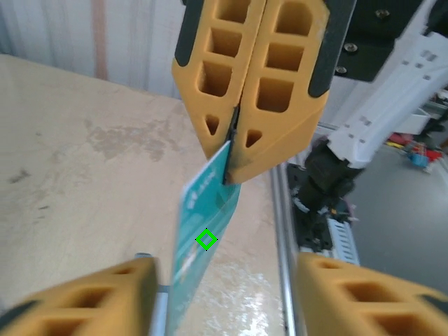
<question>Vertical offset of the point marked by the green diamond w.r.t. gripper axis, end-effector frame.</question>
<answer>Viewed through the wrist-mounted camera, the point marked by the green diamond is displaced vertically from the gripper's boresight by 1.0 centimeters up.</answer>
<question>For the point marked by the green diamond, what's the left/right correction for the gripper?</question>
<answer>The sideways correction needed to align the end effector with the point marked by the green diamond is 0.6 centimeters to the left.</answer>
